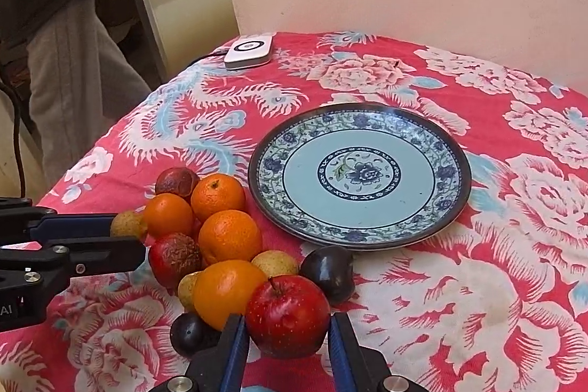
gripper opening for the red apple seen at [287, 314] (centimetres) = 3.0
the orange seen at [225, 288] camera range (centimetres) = 13.6
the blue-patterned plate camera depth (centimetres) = 21.5
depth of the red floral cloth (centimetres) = 14.1
